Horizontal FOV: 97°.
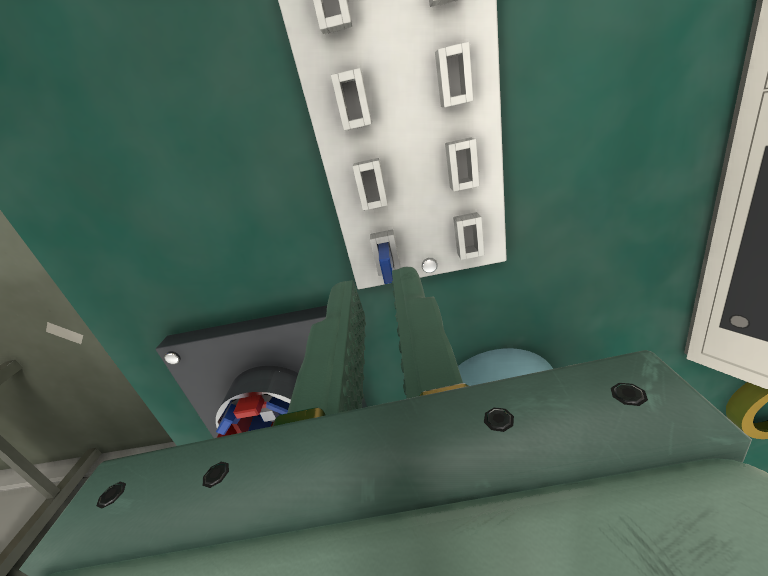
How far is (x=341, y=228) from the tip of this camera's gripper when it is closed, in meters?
0.047

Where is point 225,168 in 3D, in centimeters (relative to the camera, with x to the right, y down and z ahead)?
(-7.9, -6.0, 17.1)

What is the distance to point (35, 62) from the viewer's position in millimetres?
148

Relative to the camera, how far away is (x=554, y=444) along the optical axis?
5.0cm

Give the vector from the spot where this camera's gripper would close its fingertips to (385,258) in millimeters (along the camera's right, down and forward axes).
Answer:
(3, -16, 5)

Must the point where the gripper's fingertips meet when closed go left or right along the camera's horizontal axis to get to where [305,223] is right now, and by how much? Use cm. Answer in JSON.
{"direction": "left", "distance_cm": 4.0}

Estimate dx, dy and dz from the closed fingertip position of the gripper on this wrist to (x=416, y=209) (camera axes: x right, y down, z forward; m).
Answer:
(0.019, -0.043, 0.022)

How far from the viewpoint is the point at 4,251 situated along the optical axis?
1025 millimetres

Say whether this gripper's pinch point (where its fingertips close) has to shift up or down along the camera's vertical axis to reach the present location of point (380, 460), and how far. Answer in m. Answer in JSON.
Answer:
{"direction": "down", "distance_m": 0.025}

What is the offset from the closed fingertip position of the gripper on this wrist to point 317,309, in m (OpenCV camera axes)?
(-0.038, 0.010, 0.054)

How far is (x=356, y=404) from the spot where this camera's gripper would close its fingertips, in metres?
0.061

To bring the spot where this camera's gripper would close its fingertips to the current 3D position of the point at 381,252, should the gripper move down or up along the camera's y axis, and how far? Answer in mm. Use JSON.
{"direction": "up", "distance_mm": 20}

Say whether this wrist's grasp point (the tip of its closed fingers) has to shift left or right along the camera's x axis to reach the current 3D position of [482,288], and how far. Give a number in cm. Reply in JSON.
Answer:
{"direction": "right", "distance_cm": 6.2}

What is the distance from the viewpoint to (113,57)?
5.83 inches

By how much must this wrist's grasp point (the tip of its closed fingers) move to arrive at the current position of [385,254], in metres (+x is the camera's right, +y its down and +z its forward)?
(0.003, -0.018, 0.009)

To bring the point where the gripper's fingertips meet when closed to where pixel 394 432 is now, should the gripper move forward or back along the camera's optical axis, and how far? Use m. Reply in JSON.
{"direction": "back", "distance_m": 0.093}

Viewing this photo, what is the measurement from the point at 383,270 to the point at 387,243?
2.0 centimetres

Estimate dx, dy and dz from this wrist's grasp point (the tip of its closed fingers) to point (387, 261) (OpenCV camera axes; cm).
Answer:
(0.4, -1.5, 0.5)
